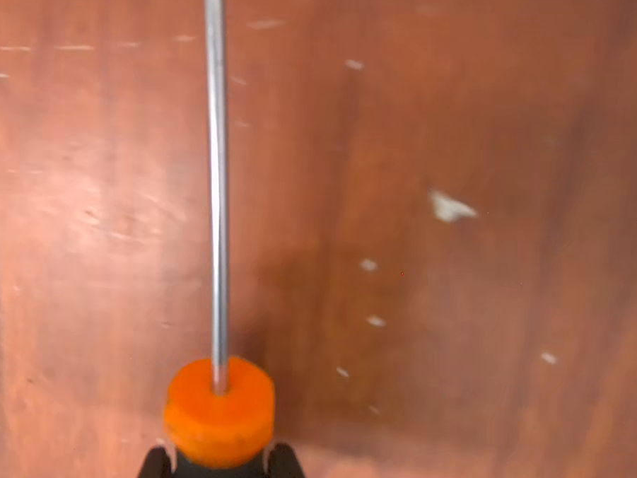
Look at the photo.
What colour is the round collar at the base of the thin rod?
The collar is bright orange.

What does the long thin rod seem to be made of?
The rod seems to be made of shiny metal.

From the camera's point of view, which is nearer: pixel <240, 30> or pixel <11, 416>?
Pixel <240, 30>.

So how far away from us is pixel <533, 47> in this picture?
93 mm.

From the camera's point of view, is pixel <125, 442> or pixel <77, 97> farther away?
Pixel <125, 442>.

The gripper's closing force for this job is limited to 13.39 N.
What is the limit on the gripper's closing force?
The closing force is limited to 13.39 N.

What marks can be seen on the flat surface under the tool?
It has scattered pale chips and scratches.

